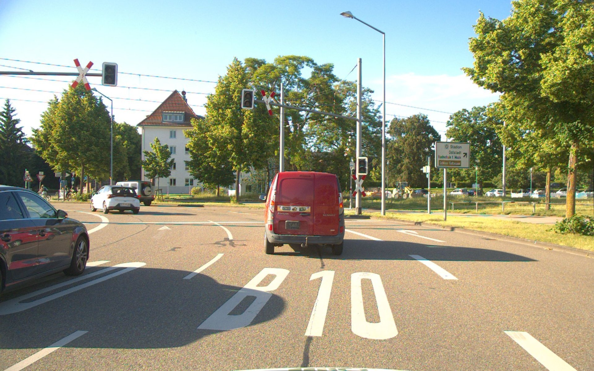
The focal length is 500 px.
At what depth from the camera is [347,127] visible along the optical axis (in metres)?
55.1

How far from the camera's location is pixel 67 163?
52.9m

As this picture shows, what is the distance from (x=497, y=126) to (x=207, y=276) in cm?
2816

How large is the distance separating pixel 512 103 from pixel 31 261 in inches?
641

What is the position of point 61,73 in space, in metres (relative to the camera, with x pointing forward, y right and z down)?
(21.67, -10.44, -4.50)

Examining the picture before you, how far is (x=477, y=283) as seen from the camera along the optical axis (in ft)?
26.2

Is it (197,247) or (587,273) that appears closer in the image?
(587,273)

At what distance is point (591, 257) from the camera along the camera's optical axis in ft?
37.0

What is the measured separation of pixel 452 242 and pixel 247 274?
781cm

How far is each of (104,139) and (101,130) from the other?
3.76ft

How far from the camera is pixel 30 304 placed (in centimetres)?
602

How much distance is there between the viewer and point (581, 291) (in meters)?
7.49

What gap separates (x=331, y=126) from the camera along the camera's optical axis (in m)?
55.4

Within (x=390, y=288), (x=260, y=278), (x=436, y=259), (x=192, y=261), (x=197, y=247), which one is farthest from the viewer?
(x=197, y=247)

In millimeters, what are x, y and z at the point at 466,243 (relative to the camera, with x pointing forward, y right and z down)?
(14275, 4713, 1651)

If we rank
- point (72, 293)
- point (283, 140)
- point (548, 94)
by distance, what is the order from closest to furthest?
1. point (72, 293)
2. point (548, 94)
3. point (283, 140)

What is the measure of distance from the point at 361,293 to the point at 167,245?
6450 mm

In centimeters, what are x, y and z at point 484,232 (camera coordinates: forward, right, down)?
(1729, 631, 164)

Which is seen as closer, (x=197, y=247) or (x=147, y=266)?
(x=147, y=266)

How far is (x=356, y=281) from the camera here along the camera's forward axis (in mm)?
8019

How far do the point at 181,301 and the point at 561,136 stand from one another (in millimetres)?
14645

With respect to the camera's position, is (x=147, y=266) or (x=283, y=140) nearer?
(x=147, y=266)

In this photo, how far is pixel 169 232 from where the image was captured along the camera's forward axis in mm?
15394
